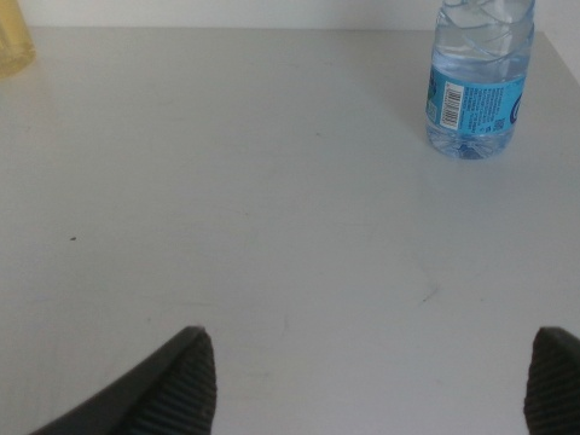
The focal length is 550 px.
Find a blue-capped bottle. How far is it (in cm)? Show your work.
Pixel: (483, 34)
Edges: (431, 72), (524, 81)
Size in pixels = √((524 − 431)² + (81 − 72)²) = 93 px
True size ≈ 6.1 cm
Depth = focal length × true size ÷ size in pixels = 550 × 6.1 ÷ 93 = 36.1 cm
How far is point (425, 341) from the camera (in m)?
0.273
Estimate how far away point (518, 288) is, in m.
0.301
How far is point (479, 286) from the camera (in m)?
0.302
